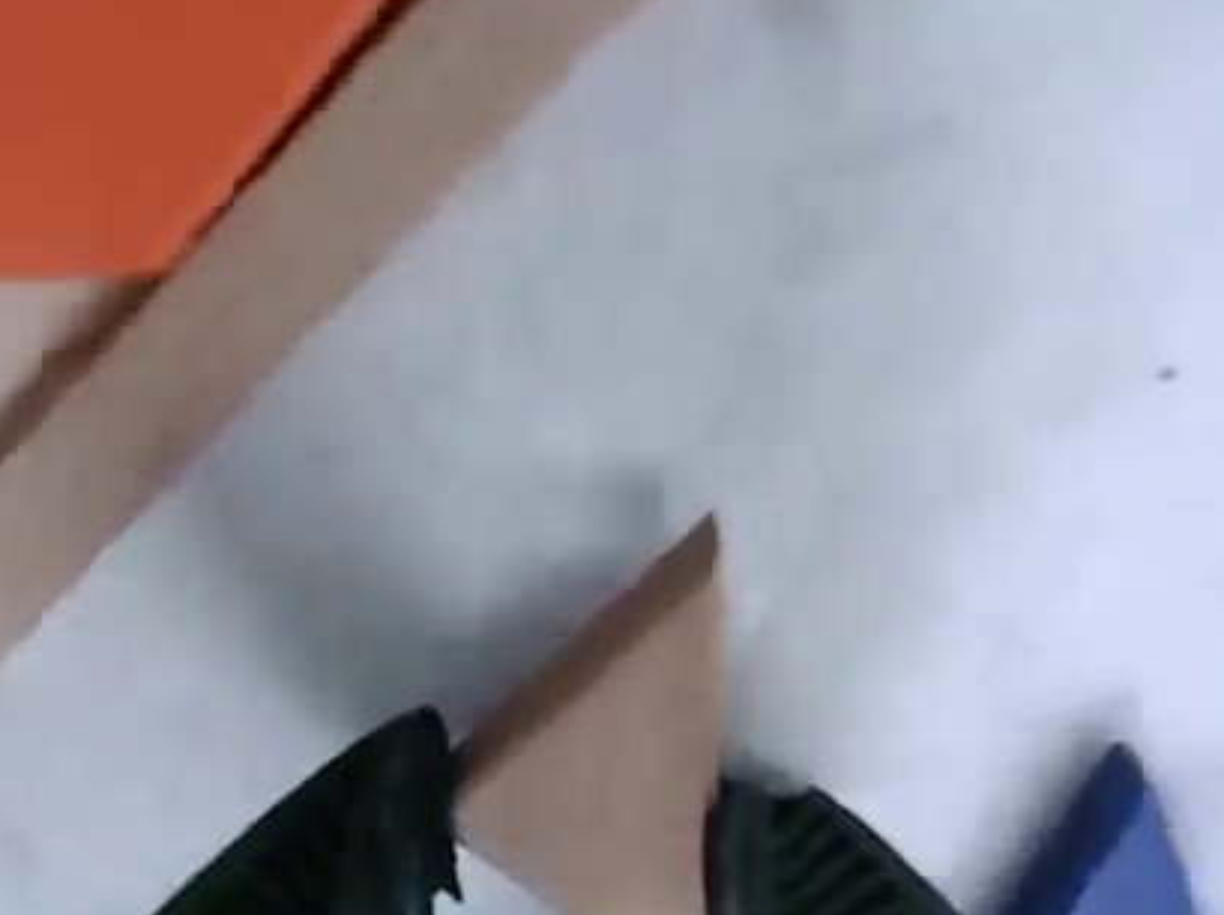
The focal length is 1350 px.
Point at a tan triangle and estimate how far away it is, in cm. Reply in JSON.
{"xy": [614, 683], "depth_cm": 10.4}
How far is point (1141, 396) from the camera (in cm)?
10.5
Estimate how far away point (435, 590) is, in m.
0.112
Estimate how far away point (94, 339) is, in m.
0.101
